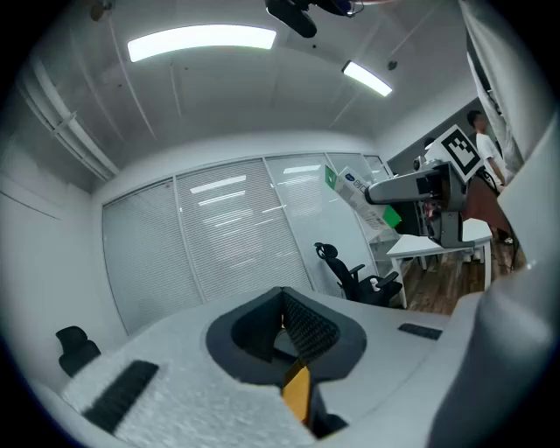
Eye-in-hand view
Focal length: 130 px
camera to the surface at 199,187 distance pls 1.3m
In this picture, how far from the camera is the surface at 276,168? 1.6m
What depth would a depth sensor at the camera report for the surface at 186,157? 1.3m
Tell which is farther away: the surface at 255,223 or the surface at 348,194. The surface at 255,223
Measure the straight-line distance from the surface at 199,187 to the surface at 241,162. 0.6m
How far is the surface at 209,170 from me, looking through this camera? 1.3m
